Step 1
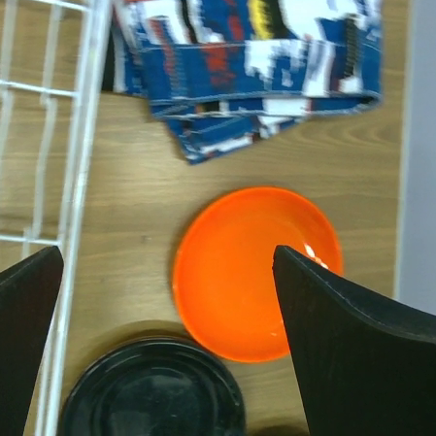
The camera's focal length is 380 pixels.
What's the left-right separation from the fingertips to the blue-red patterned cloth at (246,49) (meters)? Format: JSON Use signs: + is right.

{"right_m": 0.056}

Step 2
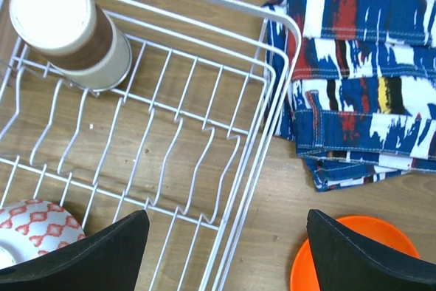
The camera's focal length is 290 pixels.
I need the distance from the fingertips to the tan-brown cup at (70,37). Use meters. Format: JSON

{"value_m": 0.194}

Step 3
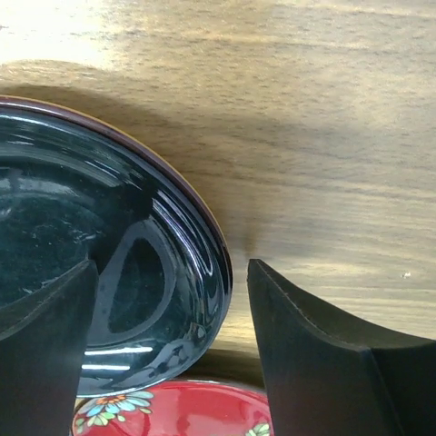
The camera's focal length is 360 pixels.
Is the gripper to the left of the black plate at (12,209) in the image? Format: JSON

{"value": false}

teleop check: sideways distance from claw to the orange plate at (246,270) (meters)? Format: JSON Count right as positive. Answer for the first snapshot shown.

{"right_m": 0.064}

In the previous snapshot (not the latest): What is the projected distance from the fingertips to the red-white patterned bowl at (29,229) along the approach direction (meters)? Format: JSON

{"value_m": 0.057}

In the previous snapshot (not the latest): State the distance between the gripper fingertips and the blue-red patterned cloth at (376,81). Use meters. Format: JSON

{"value_m": 0.244}

